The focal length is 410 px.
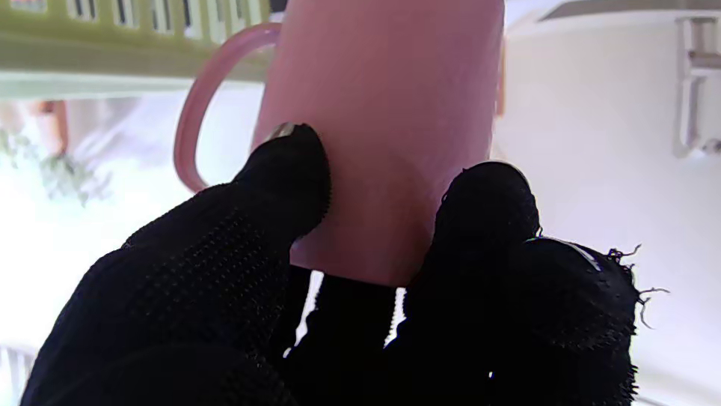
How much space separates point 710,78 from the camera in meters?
0.347

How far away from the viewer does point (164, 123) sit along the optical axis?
60.0 cm

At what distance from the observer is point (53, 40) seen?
5.37 inches

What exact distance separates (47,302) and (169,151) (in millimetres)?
510

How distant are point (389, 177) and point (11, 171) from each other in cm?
94.4

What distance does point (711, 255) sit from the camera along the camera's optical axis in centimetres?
36.5

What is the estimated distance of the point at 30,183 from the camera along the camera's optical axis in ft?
2.412

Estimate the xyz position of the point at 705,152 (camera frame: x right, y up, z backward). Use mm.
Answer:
(266, 40, -354)

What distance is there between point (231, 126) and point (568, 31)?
1.307 feet

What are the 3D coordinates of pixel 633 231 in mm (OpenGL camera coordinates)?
(231, -24, -385)

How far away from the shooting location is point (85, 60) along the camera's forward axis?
0.148 m

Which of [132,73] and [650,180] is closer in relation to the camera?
[132,73]

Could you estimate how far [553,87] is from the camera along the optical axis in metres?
0.392

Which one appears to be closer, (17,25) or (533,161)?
(17,25)

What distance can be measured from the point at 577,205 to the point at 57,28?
1.348 feet

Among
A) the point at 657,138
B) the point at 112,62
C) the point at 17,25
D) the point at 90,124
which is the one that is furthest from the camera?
the point at 90,124

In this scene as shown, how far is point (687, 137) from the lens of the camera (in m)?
0.357

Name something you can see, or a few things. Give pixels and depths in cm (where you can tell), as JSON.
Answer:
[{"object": "mug", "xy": [390, 88]}, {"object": "rack", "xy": [24, 43], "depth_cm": 12.7}]
